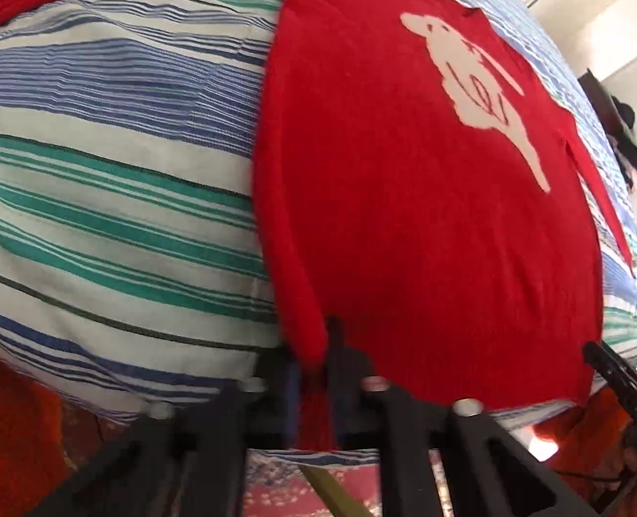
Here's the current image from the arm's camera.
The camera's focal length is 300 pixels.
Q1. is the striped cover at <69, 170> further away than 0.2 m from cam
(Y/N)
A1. N

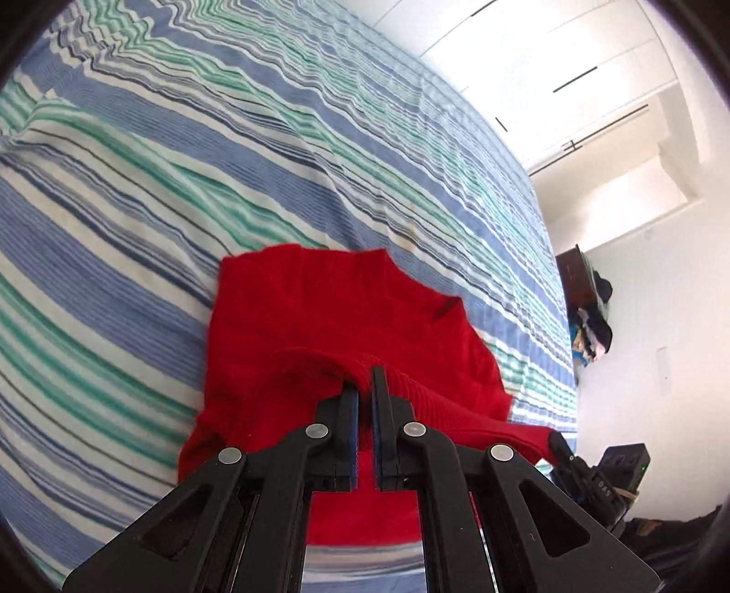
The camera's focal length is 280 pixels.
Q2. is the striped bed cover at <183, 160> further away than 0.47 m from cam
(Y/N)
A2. N

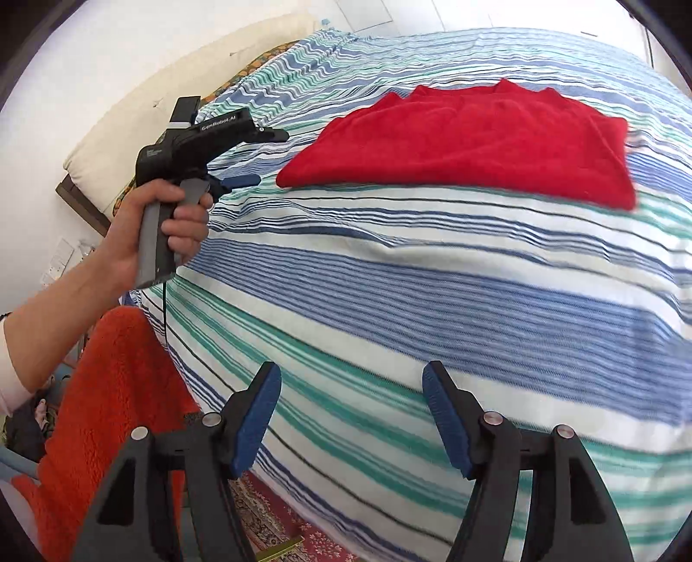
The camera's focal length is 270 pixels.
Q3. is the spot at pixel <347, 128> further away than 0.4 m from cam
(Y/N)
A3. N

